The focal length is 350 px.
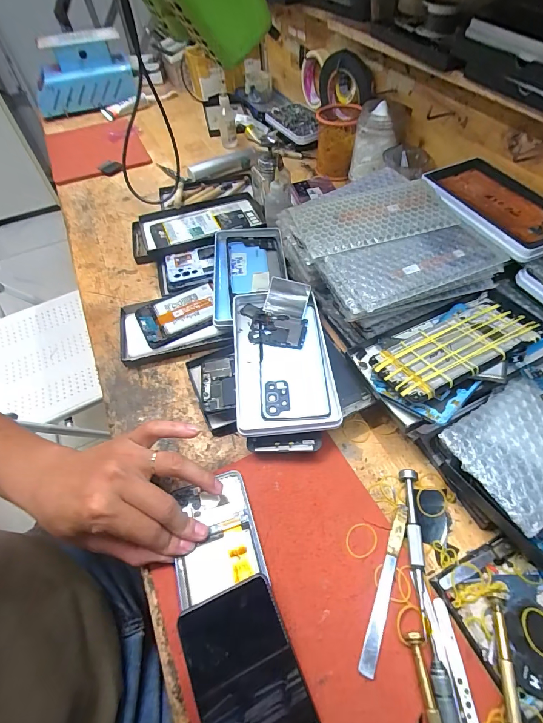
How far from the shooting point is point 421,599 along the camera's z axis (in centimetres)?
27.6

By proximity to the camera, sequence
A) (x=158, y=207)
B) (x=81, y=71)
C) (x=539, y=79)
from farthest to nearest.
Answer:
(x=81, y=71) → (x=158, y=207) → (x=539, y=79)

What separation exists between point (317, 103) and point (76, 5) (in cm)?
110.2

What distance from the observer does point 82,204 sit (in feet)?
2.036

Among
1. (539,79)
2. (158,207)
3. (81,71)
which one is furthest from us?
(81,71)

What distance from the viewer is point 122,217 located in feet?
1.966

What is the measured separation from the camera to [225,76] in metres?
0.818

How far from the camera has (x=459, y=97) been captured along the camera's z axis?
1.503 feet

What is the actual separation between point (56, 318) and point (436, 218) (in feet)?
2.790

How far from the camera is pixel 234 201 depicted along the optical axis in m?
0.583

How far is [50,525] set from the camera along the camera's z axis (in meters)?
0.272

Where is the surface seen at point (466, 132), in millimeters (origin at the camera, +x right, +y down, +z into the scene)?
(268, -315, 476)

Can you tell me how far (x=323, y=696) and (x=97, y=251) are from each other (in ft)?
1.964

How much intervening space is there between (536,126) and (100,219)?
0.630 m

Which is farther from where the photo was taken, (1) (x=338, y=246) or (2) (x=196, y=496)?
(1) (x=338, y=246)

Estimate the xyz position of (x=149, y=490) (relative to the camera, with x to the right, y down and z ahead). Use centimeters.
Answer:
(-9.7, 10.4, 27.7)

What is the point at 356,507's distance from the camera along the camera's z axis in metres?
0.323

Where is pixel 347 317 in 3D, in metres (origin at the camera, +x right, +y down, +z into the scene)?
(0.078, -0.045, 0.355)

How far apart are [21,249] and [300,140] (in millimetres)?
1478

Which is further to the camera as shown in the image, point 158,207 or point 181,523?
point 158,207

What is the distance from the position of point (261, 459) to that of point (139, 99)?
36.16 inches

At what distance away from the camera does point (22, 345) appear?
811 millimetres
